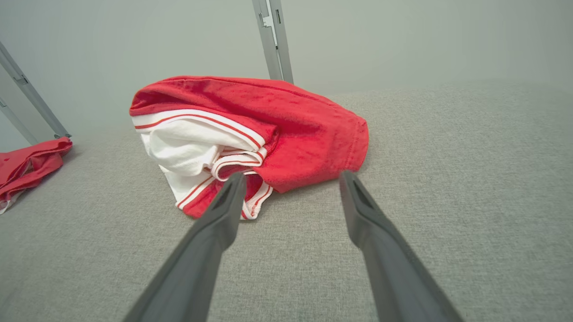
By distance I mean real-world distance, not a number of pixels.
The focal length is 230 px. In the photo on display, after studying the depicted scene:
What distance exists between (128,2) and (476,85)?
2.999ft

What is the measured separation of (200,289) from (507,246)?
214 mm

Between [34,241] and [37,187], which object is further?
[37,187]

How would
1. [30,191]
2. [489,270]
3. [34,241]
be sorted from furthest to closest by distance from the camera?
[30,191] > [34,241] > [489,270]

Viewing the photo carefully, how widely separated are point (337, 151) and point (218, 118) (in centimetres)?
12.5

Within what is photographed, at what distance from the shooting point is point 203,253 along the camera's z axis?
0.07 m

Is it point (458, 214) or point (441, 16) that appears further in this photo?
point (441, 16)

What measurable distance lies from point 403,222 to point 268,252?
116 millimetres

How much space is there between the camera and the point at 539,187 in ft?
0.66

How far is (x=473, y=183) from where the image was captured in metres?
0.21

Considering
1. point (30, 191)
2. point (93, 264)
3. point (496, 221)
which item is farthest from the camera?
point (30, 191)

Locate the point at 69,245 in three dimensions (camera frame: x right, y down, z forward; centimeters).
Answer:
(-23.7, 9.3, 24.5)

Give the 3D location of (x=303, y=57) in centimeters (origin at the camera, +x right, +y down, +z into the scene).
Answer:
(5.3, -32.2, 72.4)

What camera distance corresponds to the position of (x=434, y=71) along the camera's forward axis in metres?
0.69

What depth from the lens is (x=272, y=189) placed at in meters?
0.23

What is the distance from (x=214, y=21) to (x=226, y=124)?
602 mm

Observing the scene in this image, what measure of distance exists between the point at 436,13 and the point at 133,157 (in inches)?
31.16

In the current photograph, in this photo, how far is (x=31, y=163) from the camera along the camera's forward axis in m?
0.36

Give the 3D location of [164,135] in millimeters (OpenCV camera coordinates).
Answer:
(-127, -26, 242)

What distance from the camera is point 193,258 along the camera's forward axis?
0.226ft

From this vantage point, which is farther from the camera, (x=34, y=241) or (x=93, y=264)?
(x=34, y=241)

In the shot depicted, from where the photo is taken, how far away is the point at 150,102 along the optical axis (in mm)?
256

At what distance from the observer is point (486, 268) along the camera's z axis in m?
0.16
